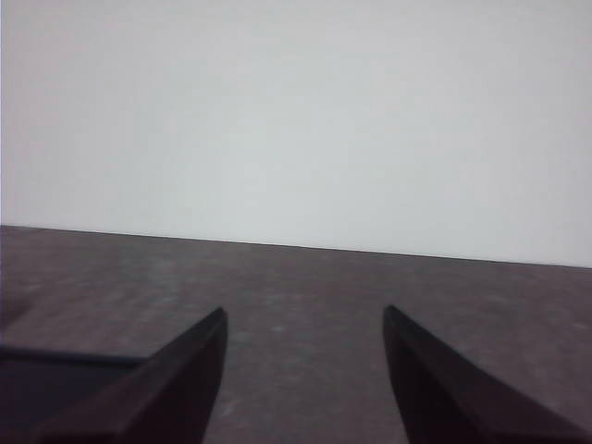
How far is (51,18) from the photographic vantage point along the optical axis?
67.3cm

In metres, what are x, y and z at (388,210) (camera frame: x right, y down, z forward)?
(0.149, -0.018, 0.731)

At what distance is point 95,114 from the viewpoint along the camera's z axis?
0.72 meters

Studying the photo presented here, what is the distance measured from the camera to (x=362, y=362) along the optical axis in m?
0.44

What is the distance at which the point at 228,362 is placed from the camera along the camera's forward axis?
428mm

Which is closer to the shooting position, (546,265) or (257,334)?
(257,334)

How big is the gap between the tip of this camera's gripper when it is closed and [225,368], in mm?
327

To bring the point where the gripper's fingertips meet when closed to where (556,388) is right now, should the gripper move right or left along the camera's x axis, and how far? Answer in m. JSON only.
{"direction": "right", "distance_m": 0.252}

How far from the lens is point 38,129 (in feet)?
2.40

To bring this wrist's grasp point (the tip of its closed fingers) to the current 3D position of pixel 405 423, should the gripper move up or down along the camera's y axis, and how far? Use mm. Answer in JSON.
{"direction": "down", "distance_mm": 21}

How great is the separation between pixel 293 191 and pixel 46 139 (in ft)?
1.45

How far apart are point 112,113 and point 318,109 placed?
35.2cm

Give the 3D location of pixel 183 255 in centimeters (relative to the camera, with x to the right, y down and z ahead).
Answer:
(-19.7, 5.8, 68.6)

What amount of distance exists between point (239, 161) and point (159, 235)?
0.678ft

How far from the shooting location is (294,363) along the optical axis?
0.43 meters

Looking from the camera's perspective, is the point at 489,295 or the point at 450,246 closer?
the point at 489,295

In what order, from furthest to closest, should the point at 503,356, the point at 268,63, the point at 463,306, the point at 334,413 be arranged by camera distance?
the point at 268,63, the point at 463,306, the point at 503,356, the point at 334,413

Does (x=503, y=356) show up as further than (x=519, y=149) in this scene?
No

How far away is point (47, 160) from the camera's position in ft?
2.44

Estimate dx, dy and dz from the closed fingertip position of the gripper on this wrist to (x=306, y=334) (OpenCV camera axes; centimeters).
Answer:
(0.3, 10.3, 36.2)

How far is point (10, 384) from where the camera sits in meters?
0.37

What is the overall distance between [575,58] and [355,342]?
54.9 cm

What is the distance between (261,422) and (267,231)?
43.0 cm

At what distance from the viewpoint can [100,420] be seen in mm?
70

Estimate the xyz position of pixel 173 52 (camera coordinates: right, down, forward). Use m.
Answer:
(-0.209, -0.272, 0.676)

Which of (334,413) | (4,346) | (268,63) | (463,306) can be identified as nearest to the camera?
(334,413)

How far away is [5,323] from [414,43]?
0.66m
